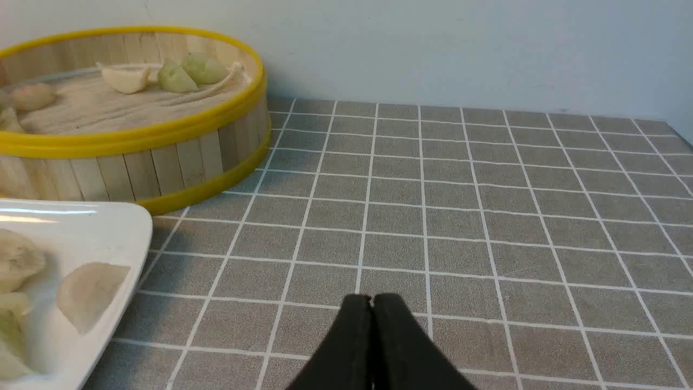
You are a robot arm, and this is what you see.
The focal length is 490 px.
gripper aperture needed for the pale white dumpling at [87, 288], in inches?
It's about 1.1 inches across.

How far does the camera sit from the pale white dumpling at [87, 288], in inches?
Looks like 11.2 inches.

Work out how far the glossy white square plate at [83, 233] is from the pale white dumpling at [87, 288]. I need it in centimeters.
roughly 6.9 centimeters

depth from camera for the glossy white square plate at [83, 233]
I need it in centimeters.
Roughly 33.8 centimeters.

